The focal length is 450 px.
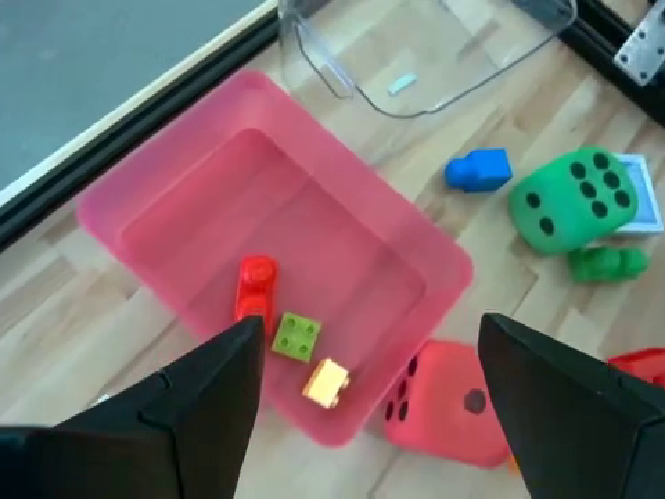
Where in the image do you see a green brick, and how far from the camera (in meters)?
[297, 334], 0.360 meters

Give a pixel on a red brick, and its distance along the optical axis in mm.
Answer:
(256, 283), 349 mm

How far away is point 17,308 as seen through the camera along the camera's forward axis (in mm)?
345

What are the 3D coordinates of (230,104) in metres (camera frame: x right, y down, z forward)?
(-0.089, -0.127, 0.394)

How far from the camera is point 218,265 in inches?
15.17

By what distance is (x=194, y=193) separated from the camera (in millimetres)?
399

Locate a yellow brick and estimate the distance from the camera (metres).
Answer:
(327, 381), 0.343 metres

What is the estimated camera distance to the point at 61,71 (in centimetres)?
130.1

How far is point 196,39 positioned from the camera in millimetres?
1417

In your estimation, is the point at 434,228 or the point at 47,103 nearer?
the point at 434,228

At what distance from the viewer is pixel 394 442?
34.0 centimetres

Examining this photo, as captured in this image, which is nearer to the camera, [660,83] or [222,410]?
[222,410]

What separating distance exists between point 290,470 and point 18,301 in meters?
0.25

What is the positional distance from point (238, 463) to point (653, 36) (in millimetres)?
702

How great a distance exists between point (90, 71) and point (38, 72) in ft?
0.46

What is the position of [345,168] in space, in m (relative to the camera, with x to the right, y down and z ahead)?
(0.011, -0.069, 0.384)

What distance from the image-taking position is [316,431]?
1.118 feet

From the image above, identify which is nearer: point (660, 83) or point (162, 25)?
point (660, 83)

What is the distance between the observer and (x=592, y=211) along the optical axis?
38.7 centimetres

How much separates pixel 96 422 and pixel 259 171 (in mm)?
374
